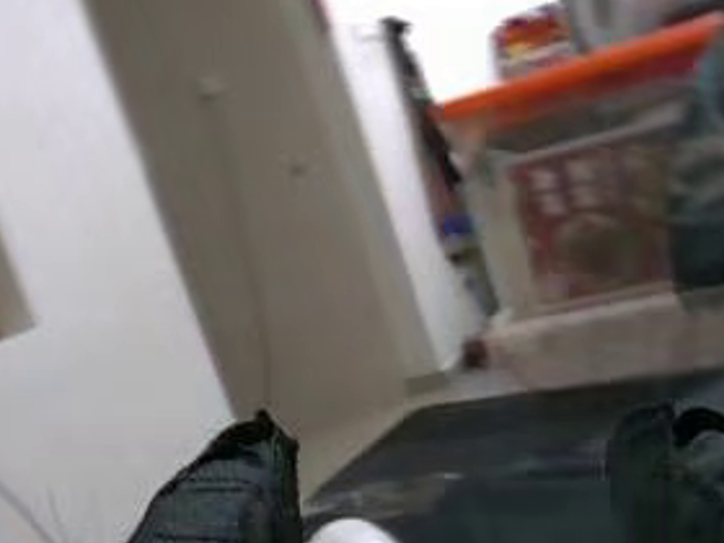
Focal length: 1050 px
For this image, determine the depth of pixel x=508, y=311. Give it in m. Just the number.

1.282

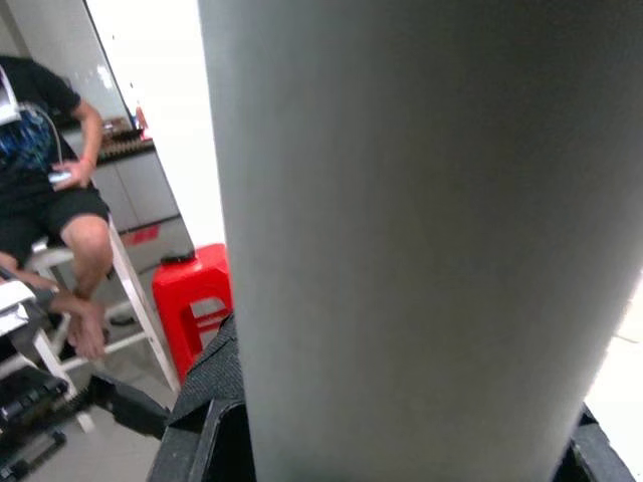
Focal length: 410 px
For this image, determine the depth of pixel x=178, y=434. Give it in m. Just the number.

0.064

